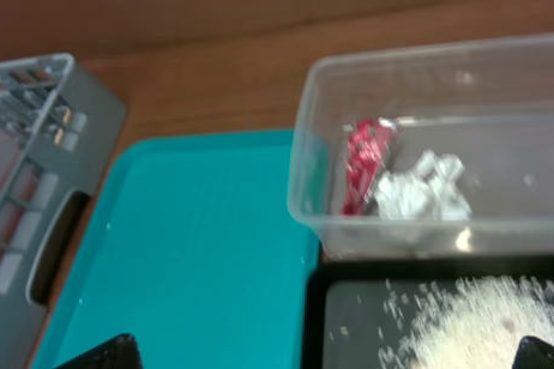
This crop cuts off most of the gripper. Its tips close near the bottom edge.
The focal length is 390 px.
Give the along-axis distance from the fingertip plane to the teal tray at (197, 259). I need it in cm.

About 31.4 cm.

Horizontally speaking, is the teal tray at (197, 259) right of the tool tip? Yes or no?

No.

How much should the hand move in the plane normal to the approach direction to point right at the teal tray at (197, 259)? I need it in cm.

15.0 cm to the left, then 16.3 cm down.

